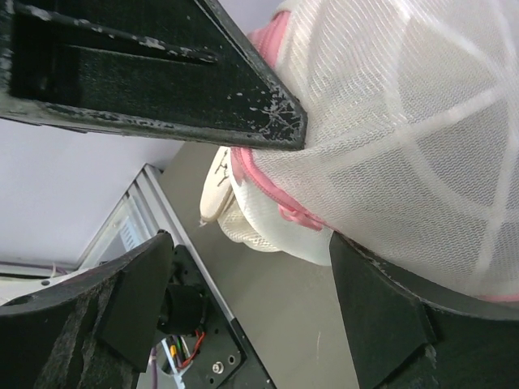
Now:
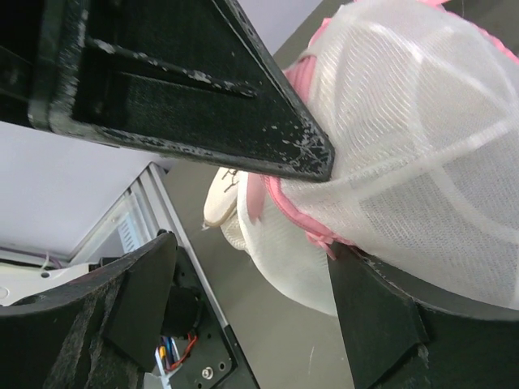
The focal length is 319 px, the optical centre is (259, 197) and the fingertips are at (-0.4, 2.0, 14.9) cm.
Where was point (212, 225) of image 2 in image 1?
[208, 220]
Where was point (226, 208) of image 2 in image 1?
[220, 202]
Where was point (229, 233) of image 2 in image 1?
[226, 227]
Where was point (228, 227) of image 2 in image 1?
[224, 221]
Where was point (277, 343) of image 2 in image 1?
[283, 331]
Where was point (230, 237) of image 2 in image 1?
[228, 231]
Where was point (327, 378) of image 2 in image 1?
[335, 361]
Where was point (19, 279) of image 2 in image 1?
[24, 288]
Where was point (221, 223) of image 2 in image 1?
[217, 217]
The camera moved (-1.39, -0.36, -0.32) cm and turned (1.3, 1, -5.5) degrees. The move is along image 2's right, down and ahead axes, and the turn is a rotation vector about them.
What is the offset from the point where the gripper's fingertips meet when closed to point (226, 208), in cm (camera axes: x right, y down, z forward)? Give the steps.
Same point in image 1: (220, 202)
Lens distortion: small
With the camera's turn undone = (220, 202) rotated by (-1.3, -1, 5.5) degrees = (214, 205)
Parallax in x = 214 - 226 = -12 px
Pixels from centre = 214 - 259 = -45 px
Depth = (focal length * move right - pixels from centre * move ahead) / parallax = (319 * (-1.39) - (-45) * (-0.32)) / (-12) = (-443.41 - 14.4) / (-12) = -457.81 / (-12) = 38.2 cm
Right of the camera = (x - centre x) * depth / focal length = (226 - 259) * 38.2 / 319 = -4.0 cm
Down from the camera = (y - centre y) * depth / focal length = (208 - 197) * 38.2 / 319 = 1.3 cm
From the fingertips = (right, down, depth) - fingertips = (-4.0, 1.3, 38.2) - (-0.4, 2.0, 14.9) = (-3.6, -0.7, 23.3) cm
Is that point where the fingertips would close? no
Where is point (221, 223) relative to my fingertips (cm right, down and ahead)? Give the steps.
Same point in image 1: (217, 217)
Lens distortion: small
With the camera's turn undone = (217, 217) rotated by (-1.3, -1, 5.5) degrees = (209, 220)
Parallax in x = 209 - 221 = -12 px
Pixels from centre = 209 - 259 = -50 px
Depth = (focal length * move right - pixels from centre * move ahead) / parallax = (319 * (-1.39) - (-50) * (-0.32)) / (-12) = (-443.41 - 16) / (-12) = -459.41 / (-12) = 38.3 cm
Right of the camera = (x - centre x) * depth / focal length = (221 - 259) * 38.3 / 319 = -4.6 cm
Down from the camera = (y - centre y) * depth / focal length = (223 - 197) * 38.3 / 319 = 3.1 cm
From the fingertips = (right, down, depth) - fingertips = (-4.6, 3.1, 38.3) - (-0.4, 2.0, 14.9) = (-4.2, 1.1, 23.4) cm
Is that point where the fingertips would close? no
